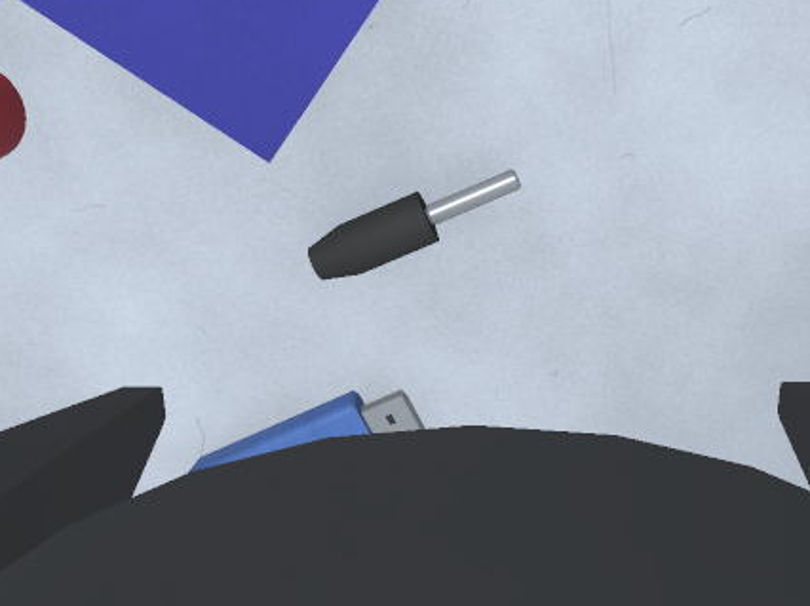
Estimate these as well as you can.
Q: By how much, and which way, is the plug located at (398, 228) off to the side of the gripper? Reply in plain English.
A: Best guess: 0.5 in left.
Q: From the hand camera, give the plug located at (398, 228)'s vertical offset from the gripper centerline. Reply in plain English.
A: You need 0.3 in up.
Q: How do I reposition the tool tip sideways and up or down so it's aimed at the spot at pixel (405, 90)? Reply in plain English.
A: Shift it 0.5 in left and 1.2 in up.
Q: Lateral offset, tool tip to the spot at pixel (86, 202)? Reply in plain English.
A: My estimate is 2.8 in left.
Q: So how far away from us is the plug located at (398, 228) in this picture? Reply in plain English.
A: It's about 6.2 in away.
